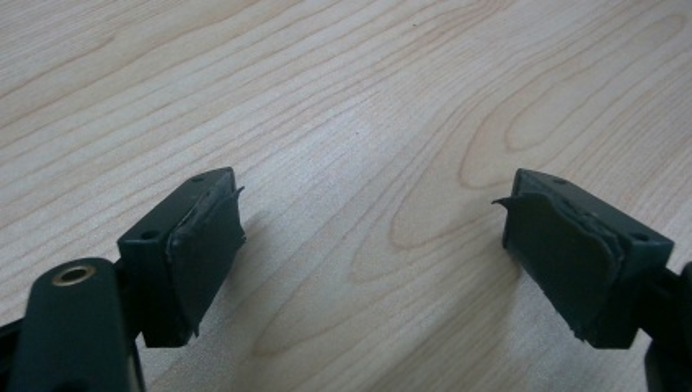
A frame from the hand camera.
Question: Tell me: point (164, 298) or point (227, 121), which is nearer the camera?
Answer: Pretty sure it's point (164, 298).

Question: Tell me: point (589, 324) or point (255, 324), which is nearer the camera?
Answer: Pretty sure it's point (589, 324).

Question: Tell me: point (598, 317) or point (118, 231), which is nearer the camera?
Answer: Pretty sure it's point (598, 317).

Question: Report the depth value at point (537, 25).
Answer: I'd estimate 14.0 cm.

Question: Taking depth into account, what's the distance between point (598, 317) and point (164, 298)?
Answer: roughly 7.8 cm

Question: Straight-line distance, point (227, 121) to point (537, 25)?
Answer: Around 12.6 cm, point to point.

